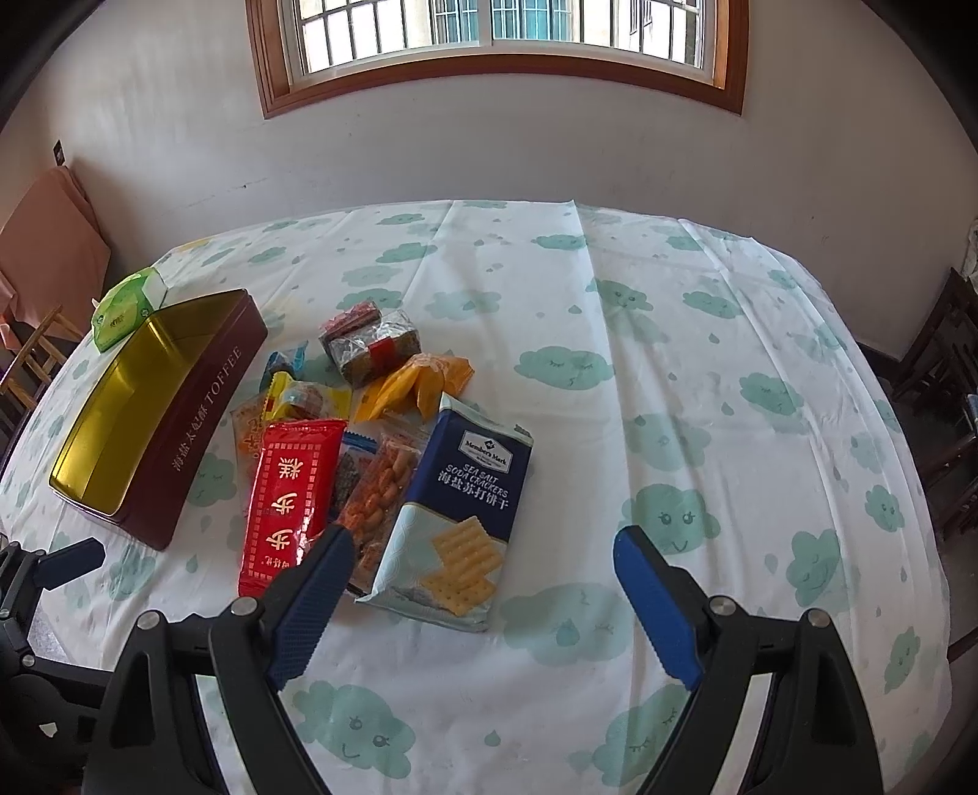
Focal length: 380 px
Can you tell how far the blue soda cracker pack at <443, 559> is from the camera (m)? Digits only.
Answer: 0.162
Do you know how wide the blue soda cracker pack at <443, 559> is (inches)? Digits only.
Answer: 2.2
